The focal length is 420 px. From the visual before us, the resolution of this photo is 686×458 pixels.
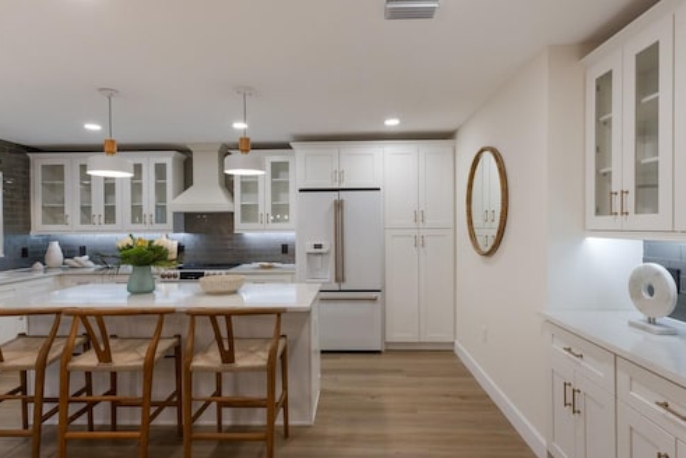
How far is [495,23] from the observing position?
2270 mm

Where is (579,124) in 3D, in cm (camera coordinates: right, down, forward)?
(141, -62, 254)

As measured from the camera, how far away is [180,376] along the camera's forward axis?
2.85 m

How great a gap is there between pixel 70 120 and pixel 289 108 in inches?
88.7

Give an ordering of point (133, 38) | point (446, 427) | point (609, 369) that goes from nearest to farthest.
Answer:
point (609, 369) → point (133, 38) → point (446, 427)

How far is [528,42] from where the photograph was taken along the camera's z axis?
8.24 ft

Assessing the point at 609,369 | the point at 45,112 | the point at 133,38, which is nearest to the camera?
the point at 609,369

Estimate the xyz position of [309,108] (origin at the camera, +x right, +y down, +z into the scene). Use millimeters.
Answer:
(-302, -1089, 3822)

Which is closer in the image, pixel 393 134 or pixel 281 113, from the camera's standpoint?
pixel 281 113

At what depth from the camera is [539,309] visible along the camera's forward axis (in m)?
2.60

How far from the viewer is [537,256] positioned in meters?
2.65

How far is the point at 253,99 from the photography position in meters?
3.56

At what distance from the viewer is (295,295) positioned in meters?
3.02

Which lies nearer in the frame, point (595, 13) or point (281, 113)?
point (595, 13)

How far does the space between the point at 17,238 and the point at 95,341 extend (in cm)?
386

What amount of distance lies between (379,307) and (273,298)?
2.04 metres

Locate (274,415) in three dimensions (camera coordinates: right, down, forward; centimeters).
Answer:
(-38, 105, 237)

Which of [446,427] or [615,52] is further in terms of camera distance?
[446,427]

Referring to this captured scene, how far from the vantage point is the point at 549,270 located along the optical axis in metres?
2.52

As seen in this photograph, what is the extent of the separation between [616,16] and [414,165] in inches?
106

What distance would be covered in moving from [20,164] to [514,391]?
6.03 metres

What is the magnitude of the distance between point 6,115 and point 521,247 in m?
4.65

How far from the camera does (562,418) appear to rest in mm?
2308
